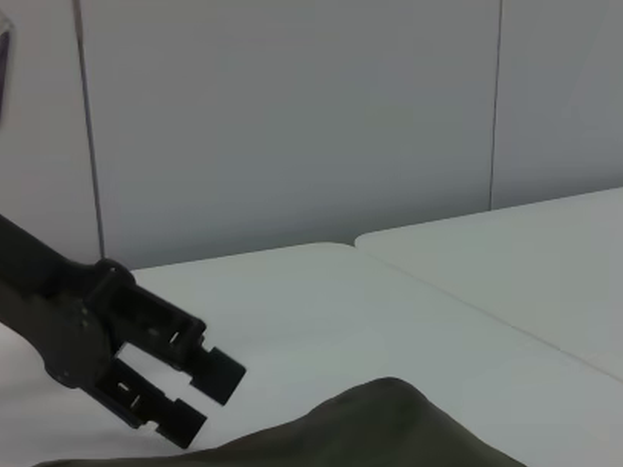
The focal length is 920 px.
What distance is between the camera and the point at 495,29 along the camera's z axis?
0.90m

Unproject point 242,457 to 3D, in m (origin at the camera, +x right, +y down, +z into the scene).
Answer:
(-0.034, 0.110, 0.452)

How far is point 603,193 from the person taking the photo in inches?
38.12

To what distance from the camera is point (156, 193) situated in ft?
2.62

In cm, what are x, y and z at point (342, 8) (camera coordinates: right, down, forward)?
(2.7, -19.6, 82.3)

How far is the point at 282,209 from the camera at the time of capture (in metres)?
0.85

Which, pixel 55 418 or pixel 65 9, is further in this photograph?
pixel 65 9

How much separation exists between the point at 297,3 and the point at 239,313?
295mm

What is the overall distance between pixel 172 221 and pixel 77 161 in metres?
0.10

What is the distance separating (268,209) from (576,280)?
0.932 feet

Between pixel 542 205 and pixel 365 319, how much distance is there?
0.35 metres

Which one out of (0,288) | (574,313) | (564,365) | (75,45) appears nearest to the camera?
(0,288)

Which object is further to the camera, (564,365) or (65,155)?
(65,155)

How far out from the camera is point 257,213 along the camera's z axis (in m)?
0.84

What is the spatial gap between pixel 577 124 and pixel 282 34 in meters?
0.34

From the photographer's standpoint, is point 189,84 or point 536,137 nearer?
point 189,84

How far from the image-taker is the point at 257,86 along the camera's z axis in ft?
2.66

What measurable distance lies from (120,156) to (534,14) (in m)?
0.42

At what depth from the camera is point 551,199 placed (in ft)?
3.22

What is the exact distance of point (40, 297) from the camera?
446 mm

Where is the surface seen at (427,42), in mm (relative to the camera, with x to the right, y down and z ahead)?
(108, -177, 868)

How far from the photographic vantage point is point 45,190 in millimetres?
759

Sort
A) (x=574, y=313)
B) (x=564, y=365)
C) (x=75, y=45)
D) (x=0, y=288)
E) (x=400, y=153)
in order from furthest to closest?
1. (x=400, y=153)
2. (x=75, y=45)
3. (x=574, y=313)
4. (x=564, y=365)
5. (x=0, y=288)
